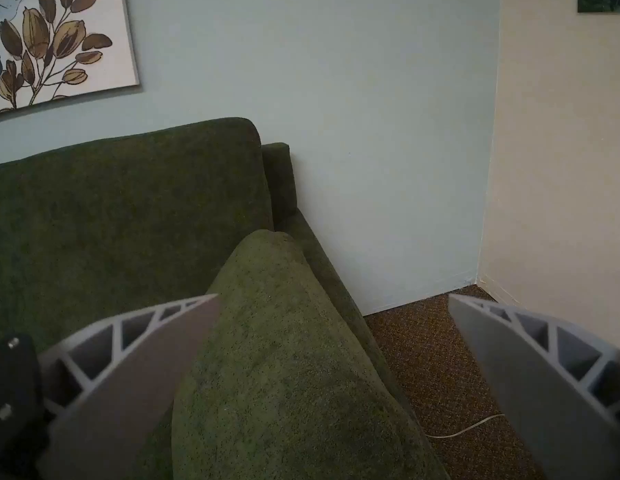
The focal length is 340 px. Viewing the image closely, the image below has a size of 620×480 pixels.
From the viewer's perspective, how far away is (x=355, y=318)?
0.55 metres

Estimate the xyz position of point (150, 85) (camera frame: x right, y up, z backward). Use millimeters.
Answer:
(-457, 430, -894)

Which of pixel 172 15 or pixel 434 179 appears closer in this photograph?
pixel 172 15

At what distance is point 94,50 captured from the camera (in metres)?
0.80

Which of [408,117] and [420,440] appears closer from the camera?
[420,440]

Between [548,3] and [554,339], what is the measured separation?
1222 mm

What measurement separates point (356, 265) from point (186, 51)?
0.95m

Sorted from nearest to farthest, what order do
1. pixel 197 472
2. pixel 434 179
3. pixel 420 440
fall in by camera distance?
pixel 420 440 < pixel 197 472 < pixel 434 179

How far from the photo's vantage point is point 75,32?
2.493 ft

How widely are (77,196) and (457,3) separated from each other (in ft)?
4.00

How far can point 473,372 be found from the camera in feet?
3.83

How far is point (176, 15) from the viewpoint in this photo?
0.82 m

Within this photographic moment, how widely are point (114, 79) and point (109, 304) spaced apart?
609 millimetres

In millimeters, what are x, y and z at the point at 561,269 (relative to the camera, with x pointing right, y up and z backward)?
(860, -112, -1040)

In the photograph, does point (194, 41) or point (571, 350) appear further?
point (194, 41)

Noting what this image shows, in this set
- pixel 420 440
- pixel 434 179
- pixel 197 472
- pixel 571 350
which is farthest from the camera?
pixel 434 179

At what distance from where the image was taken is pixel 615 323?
862 millimetres

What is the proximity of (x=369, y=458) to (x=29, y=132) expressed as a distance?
116.4 centimetres

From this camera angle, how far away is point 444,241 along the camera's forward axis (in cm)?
140.2

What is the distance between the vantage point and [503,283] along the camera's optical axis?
4.466ft

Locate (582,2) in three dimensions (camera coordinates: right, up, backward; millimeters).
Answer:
(746, 645, -687)

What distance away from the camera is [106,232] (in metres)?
0.64

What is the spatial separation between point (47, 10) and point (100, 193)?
58.4 centimetres
